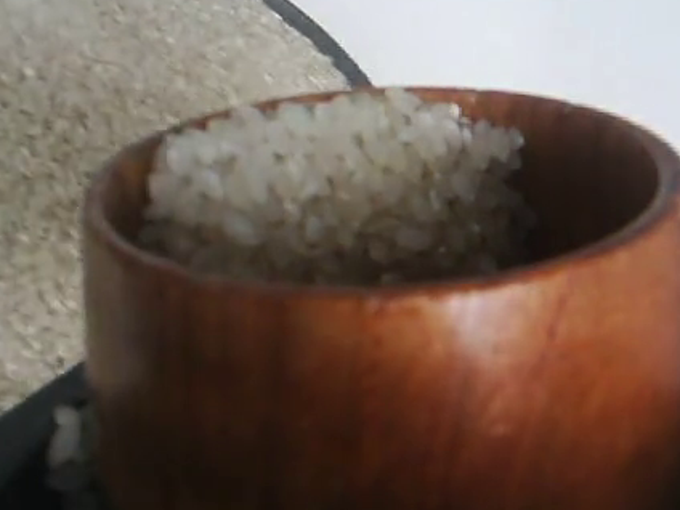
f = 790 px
What is the direct line distance between the spot at pixel column 411, row 433 and the reddish-brown cup @ column 395, row 403 (centimeters)? Answer: 0.3 centimeters.
What is the direct line distance between the spot at pixel column 590, row 50 and the spot at pixel column 403, row 101 (centimeters)? Answer: 24.3 centimeters.
What is the direct line distance between the spot at pixel column 589, row 472 and the spot at pixel column 369, row 174 (centimeters)? Answer: 5.6 centimeters.
